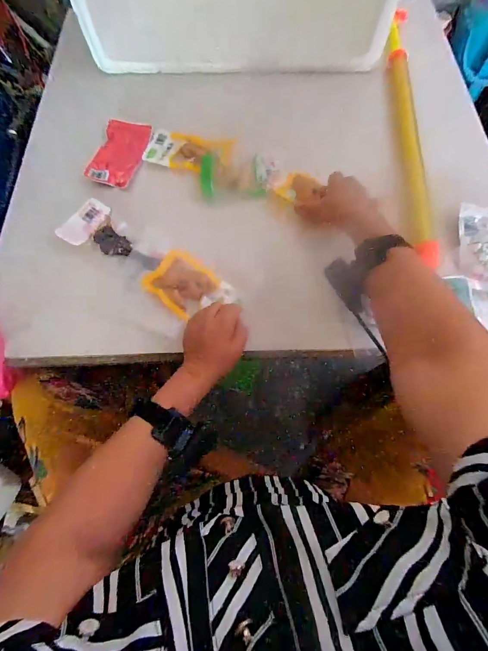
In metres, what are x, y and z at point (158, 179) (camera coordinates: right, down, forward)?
(-0.139, -0.237, 0.522)

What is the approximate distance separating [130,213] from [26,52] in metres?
0.86

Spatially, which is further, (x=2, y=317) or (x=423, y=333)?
(x=2, y=317)

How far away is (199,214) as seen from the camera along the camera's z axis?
0.50 meters

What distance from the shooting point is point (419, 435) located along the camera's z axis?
28.0cm

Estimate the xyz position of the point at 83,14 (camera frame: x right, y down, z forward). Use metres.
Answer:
(-0.270, -0.522, 0.539)

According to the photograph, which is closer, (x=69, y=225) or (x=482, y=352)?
(x=482, y=352)

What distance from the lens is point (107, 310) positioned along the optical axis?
44.2cm

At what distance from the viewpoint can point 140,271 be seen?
0.45m

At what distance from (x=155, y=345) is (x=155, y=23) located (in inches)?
22.93

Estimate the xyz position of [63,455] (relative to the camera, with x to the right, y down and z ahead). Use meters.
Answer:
(-0.237, 0.170, 0.419)

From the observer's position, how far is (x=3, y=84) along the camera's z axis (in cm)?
83.7

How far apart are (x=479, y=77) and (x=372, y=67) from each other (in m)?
0.54

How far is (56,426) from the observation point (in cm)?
42.5

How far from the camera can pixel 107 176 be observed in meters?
0.52

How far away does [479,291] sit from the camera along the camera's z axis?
0.42 meters

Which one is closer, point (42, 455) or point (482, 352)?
point (482, 352)

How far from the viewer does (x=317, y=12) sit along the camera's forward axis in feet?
1.84

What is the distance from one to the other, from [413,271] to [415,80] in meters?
0.55

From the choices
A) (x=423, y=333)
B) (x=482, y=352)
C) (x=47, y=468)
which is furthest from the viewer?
(x=47, y=468)

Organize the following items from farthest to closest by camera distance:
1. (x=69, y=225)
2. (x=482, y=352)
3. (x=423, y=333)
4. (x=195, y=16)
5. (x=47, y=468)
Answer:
(x=195, y=16) → (x=69, y=225) → (x=47, y=468) → (x=423, y=333) → (x=482, y=352)

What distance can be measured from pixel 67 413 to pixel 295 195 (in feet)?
1.49

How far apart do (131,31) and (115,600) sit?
0.80 meters
